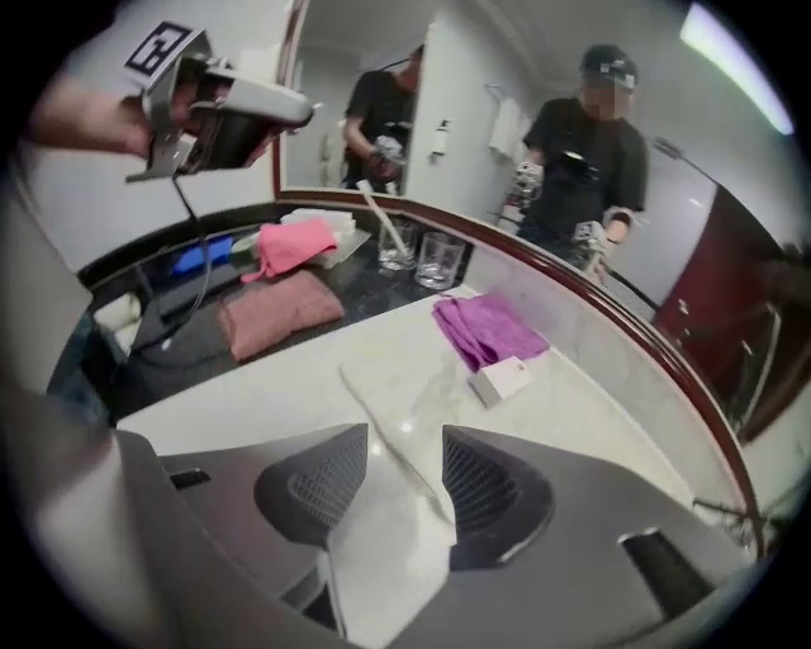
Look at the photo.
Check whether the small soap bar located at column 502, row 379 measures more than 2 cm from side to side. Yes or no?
yes

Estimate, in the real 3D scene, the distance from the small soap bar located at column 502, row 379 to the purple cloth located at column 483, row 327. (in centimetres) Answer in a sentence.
A string stretched from the small soap bar located at column 502, row 379 to the purple cloth located at column 483, row 327 would measure 10.8 cm.

